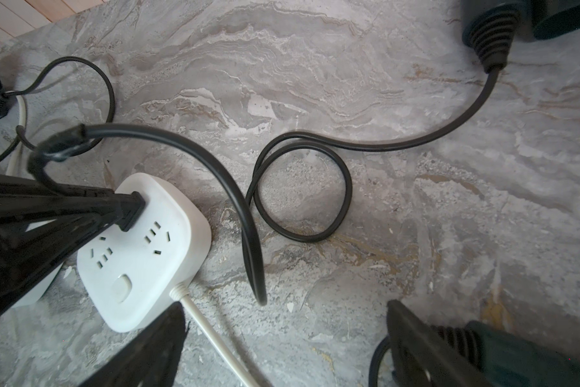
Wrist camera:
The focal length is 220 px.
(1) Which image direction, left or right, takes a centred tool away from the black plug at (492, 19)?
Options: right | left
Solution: left
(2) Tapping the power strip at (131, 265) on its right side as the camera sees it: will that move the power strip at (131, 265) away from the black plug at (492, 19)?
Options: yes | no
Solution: yes
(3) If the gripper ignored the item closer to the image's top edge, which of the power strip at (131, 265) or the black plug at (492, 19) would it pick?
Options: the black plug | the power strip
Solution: the power strip
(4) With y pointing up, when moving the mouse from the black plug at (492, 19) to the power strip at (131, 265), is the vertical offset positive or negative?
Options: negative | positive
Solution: negative
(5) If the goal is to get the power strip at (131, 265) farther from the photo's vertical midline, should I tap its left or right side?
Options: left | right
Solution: right
